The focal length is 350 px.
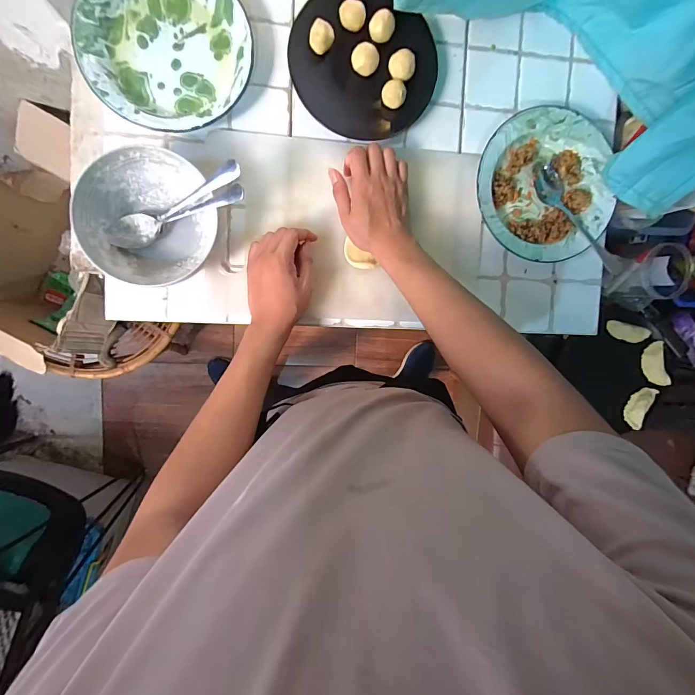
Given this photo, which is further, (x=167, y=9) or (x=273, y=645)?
(x=167, y=9)

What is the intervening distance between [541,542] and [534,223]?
48.0cm

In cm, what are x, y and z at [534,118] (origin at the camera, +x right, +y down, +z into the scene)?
(26.9, -32.9, 50.9)

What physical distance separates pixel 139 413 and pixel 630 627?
1.547 m

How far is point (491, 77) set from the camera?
1.714 feet

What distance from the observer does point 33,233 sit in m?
0.794

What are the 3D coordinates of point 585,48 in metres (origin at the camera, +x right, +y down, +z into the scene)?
(0.356, -0.448, 0.529)

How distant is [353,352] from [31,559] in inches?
44.92

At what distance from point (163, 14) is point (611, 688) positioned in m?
0.748

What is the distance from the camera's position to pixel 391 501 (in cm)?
25.6

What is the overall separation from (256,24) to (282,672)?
26.43 inches

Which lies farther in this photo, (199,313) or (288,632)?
(199,313)

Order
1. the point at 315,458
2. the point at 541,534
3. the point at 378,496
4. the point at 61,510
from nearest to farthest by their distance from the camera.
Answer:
the point at 541,534 < the point at 378,496 < the point at 315,458 < the point at 61,510

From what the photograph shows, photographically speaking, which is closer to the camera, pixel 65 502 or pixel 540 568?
pixel 540 568

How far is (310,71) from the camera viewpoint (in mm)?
481

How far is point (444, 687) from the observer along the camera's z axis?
0.155 meters

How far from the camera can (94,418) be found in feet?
4.412

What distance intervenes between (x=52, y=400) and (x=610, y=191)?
174.6 centimetres

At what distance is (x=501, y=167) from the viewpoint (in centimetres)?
53.0

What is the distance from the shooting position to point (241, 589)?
8.10 inches

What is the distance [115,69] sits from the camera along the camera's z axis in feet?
1.506

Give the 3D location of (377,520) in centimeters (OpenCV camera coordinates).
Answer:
(2.0, 11.9, 24.3)

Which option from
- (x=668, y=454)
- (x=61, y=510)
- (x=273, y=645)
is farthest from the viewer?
(x=668, y=454)
